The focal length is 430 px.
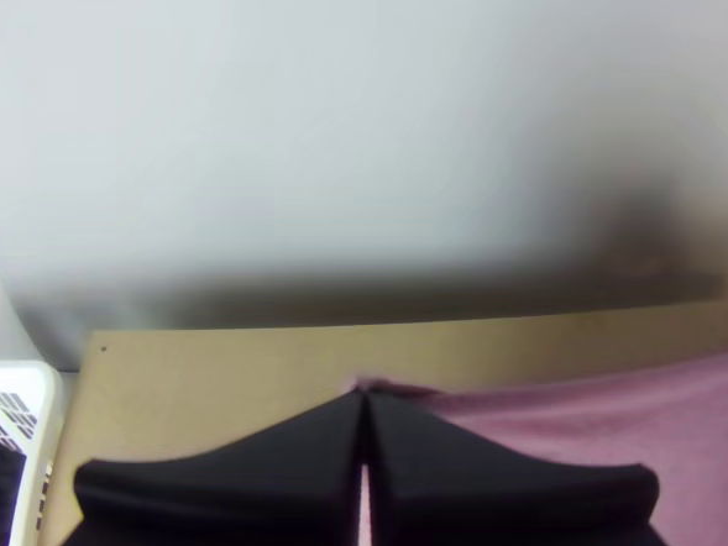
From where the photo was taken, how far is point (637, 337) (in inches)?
17.69

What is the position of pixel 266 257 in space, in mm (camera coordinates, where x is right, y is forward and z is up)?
(-147, 632, 24)

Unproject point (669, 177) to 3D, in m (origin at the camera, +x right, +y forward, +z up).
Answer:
(0.500, 0.557, 0.163)

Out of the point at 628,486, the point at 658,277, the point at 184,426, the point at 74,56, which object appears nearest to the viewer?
the point at 628,486

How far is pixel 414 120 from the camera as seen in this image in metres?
0.508

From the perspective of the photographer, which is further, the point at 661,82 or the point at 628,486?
the point at 661,82

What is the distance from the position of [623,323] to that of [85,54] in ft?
2.517

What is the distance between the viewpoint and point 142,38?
40.9 cm

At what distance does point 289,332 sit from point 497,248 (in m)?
0.359

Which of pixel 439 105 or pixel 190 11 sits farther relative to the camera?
pixel 439 105

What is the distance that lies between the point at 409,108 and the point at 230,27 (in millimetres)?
238

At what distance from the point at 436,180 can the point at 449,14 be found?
226 mm

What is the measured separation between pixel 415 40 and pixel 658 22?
13.69 inches

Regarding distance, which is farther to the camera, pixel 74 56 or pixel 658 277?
pixel 658 277

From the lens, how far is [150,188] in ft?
1.796

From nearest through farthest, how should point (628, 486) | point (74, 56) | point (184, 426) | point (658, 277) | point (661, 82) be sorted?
point (628, 486) < point (184, 426) < point (74, 56) < point (661, 82) < point (658, 277)

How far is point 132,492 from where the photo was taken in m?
0.036

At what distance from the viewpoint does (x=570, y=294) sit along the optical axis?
2.303ft

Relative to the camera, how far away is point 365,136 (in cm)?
52.0

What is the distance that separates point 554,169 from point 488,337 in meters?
0.278

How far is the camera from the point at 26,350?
2.380 ft

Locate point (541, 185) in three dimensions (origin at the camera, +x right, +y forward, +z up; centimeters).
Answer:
(25.6, 57.0, 12.8)

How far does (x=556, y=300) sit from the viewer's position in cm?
71.1
